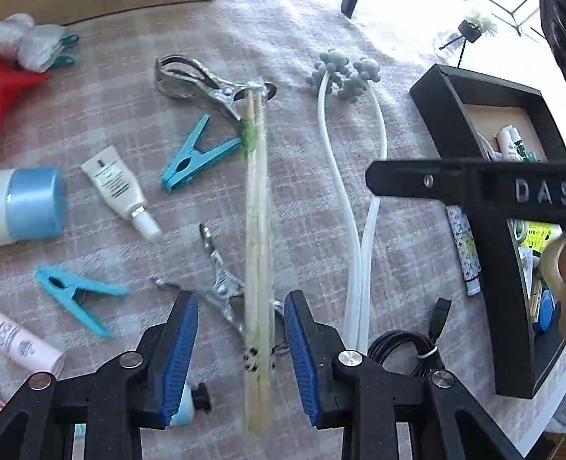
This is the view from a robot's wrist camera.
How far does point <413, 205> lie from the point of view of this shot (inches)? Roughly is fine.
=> 8in.
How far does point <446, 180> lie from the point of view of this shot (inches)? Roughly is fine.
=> 5in.
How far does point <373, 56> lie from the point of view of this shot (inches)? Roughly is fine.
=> 10in.
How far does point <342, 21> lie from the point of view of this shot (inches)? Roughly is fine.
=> 10in.
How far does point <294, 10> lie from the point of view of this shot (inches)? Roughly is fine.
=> 9in.
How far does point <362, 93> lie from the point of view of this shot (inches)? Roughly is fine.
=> 9in.
